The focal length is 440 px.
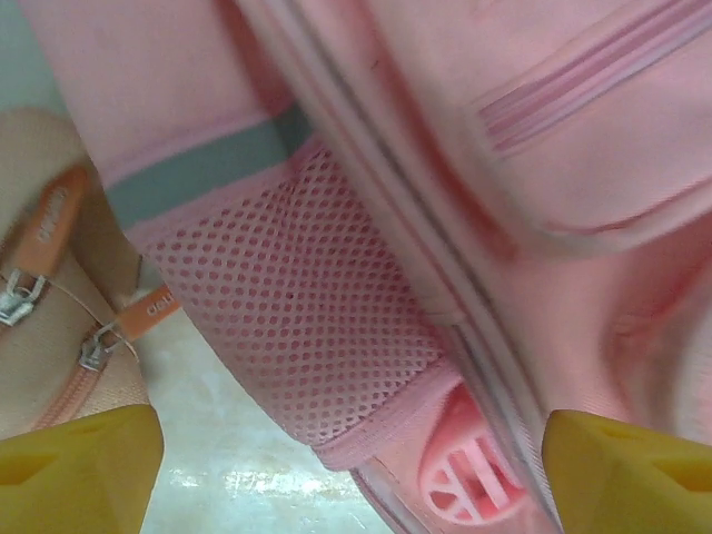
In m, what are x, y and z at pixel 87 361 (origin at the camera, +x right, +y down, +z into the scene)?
(-0.069, 0.024, 0.115)

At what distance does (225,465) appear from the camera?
0.147m

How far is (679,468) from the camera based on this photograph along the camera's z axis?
0.233ft

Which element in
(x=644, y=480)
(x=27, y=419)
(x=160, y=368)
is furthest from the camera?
(x=160, y=368)

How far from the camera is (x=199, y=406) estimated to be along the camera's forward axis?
0.474ft

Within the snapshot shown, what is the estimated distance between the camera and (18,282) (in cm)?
10.7

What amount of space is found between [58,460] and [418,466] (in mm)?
93

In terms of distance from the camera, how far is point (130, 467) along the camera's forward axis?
8.3 centimetres

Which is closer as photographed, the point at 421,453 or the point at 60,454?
the point at 60,454

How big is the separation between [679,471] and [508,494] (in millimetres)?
69

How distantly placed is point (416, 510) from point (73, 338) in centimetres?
10.8

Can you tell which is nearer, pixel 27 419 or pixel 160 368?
pixel 27 419

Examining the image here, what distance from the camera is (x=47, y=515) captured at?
2.42 inches

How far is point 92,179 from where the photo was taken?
11.6 cm

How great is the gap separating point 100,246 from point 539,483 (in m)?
0.141

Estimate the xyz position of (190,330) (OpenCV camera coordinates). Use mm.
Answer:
(-51, 20, 142)

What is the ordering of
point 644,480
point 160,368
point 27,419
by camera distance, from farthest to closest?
point 160,368, point 27,419, point 644,480

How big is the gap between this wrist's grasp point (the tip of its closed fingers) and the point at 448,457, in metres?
0.049

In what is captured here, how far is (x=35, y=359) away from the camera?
10.9cm

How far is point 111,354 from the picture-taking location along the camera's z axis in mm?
121

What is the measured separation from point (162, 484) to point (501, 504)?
0.109 metres

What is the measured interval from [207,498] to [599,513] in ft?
0.401

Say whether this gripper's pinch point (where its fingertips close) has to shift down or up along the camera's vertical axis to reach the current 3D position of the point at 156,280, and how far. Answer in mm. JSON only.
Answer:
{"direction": "up", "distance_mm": 31}

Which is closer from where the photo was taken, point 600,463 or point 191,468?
point 600,463

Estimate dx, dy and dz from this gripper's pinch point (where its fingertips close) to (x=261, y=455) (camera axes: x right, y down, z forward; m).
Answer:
(-0.030, 0.029, 0.055)

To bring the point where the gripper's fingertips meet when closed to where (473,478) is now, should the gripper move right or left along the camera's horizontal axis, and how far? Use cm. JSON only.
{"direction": "right", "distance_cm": 3.6}

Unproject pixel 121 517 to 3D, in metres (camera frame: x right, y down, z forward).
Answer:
(-0.042, 0.046, 0.080)
